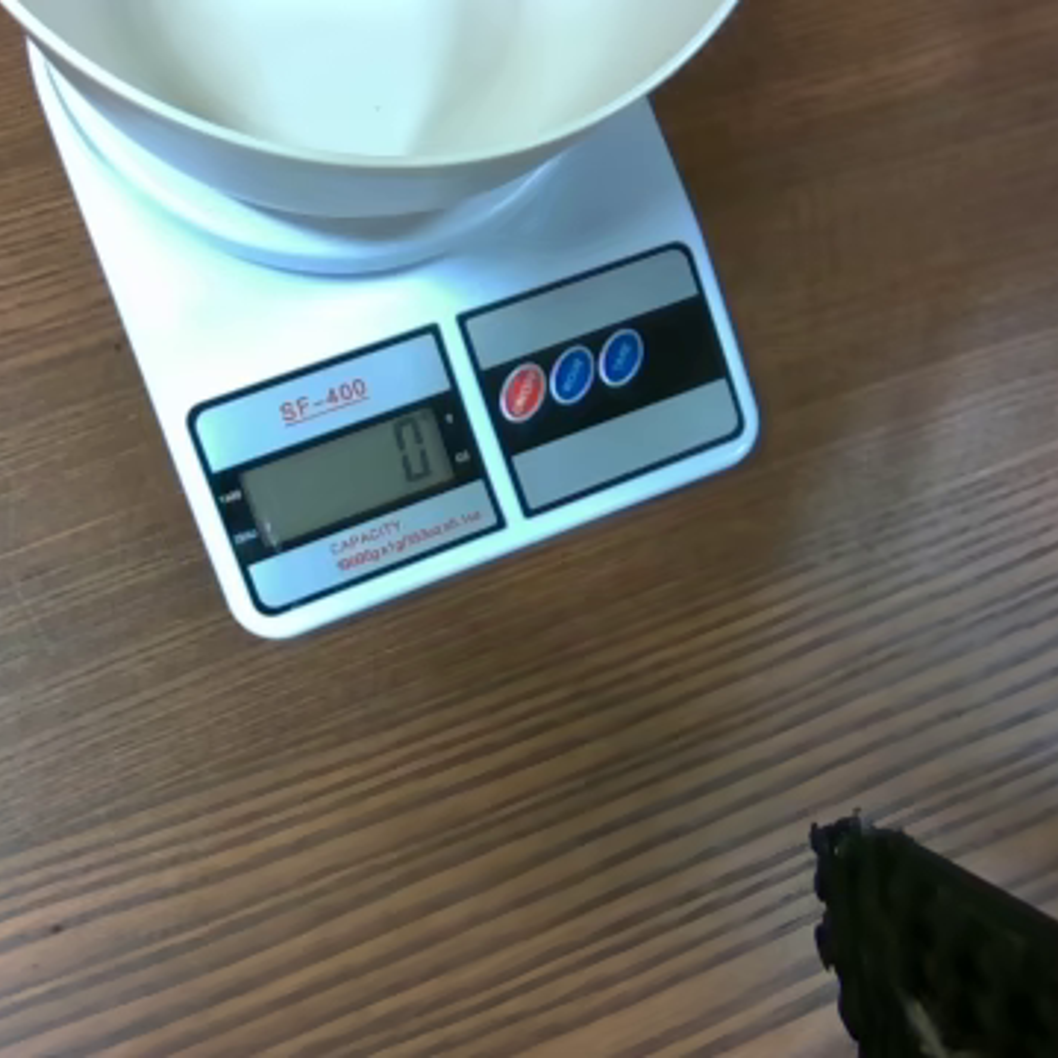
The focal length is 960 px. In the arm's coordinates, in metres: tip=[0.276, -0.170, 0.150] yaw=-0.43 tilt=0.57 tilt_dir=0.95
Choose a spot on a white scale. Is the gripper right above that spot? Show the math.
White scale: pixel (451, 380)
Spot straight below the gripper: (321, 718)
Gap right in the picture ≈ 0.030 m
Gap up in the picture ≈ 0.088 m
Picture right, in the arm's axes = (cos(yaw), sin(yaw)) = (cos(-0.43), sin(-0.43)) = (0.909, -0.417)
Picture up, in the arm's axes = (-sin(yaw), cos(yaw)) = (0.417, 0.909)
Move = gap right × picture right + gap up × picture up = 0.030 × (0.909, -0.417) + 0.088 × (0.417, 0.909) = (0.064, 0.067) m
Goal = tip + move = (0.276, -0.170) + (0.064, 0.067) = (0.340, -0.103) m
Distance to move = √(0.064² + 0.067²) = 0.093 m
Lined up (within 0.02 m)? 0.093 ≥ 0.02, so no
